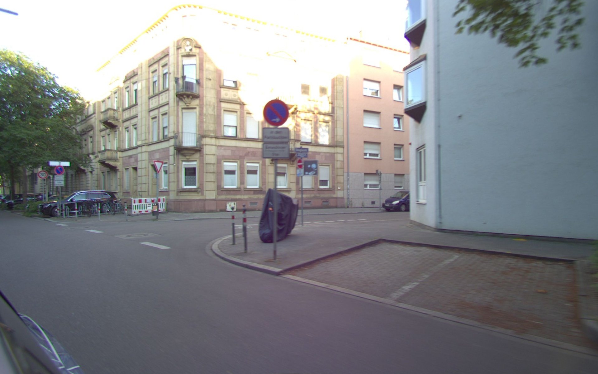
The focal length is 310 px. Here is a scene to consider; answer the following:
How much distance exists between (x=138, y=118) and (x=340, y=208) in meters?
18.0

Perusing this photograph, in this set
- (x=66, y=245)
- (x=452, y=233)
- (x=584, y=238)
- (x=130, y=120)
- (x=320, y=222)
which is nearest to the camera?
(x=584, y=238)

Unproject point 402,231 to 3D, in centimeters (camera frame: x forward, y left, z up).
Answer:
(1044, -363, -147)

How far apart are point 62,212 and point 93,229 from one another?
33.2 feet

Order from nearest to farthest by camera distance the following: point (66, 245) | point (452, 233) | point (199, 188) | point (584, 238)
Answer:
point (584, 238) < point (66, 245) < point (452, 233) < point (199, 188)

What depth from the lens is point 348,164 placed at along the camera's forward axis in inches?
1040

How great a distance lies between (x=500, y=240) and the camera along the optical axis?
27.5 feet

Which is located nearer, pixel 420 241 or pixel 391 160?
pixel 420 241

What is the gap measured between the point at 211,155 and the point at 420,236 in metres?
15.8

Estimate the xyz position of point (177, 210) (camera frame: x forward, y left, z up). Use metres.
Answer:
(21.06, 7.89, -1.61)

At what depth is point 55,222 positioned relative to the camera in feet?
57.9

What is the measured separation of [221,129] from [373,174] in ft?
45.8

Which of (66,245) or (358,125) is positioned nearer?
(66,245)

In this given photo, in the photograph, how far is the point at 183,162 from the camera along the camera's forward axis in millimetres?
21312

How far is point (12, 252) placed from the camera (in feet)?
25.5

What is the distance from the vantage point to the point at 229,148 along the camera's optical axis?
2211 centimetres

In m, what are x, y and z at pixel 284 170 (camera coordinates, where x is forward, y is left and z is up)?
(23.93, 0.77, 1.14)

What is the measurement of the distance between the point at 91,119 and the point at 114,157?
9373 mm

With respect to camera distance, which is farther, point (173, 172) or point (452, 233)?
point (173, 172)

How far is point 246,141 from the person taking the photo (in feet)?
74.3

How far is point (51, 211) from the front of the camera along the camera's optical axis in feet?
66.4

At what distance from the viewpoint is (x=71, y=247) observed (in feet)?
27.5

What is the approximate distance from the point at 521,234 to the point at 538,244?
2.51ft
